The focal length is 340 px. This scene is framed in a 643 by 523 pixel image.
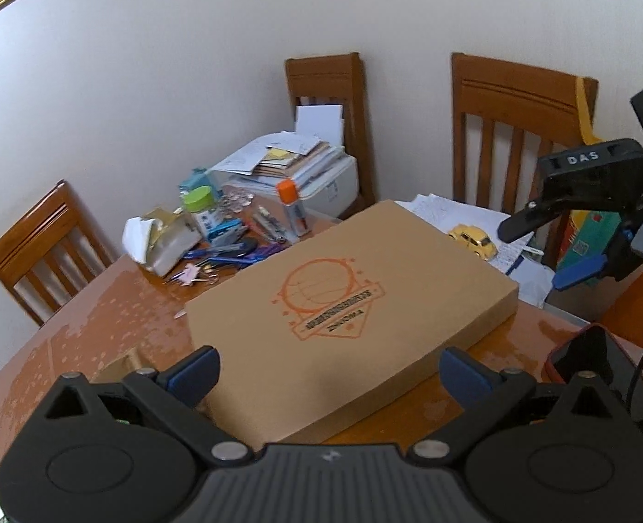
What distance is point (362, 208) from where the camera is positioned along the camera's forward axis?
1182mm

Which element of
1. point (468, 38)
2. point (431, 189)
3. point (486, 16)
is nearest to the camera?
point (486, 16)

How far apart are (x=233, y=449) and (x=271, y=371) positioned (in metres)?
0.235

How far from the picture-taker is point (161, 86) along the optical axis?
3.187 feet

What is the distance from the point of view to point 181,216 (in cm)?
50.5

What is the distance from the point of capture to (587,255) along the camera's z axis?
0.553 m

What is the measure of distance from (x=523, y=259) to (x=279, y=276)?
1.839 feet

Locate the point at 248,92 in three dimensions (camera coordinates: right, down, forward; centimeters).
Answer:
(-28.4, -65.1, 118.9)

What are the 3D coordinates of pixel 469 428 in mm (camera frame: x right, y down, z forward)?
(32, 37, 64)

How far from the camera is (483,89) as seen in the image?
0.673m

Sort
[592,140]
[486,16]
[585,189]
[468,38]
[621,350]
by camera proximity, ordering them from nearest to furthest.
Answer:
[585,189], [621,350], [592,140], [486,16], [468,38]

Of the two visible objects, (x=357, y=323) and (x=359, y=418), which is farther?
(x=357, y=323)

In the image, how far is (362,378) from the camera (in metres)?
0.257

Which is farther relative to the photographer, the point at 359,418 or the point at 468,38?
the point at 468,38

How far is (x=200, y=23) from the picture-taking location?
3.118ft

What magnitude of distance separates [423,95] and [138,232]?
0.809 metres

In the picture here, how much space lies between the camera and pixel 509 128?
0.681 m

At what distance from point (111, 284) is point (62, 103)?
730 mm

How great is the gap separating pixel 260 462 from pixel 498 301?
274 mm

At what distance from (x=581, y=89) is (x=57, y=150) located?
137.2cm

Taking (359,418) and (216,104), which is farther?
(216,104)

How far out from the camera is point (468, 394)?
10.5cm

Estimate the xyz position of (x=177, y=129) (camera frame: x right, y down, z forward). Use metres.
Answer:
(-0.510, -0.466, 1.074)
